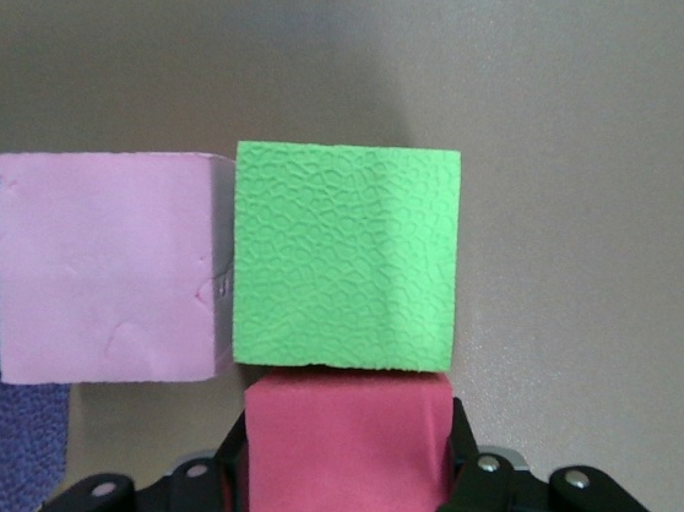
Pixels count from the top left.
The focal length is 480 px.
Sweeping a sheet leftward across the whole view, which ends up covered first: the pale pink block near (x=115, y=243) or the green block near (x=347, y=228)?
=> The green block
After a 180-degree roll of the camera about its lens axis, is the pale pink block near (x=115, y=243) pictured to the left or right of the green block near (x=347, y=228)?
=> Right
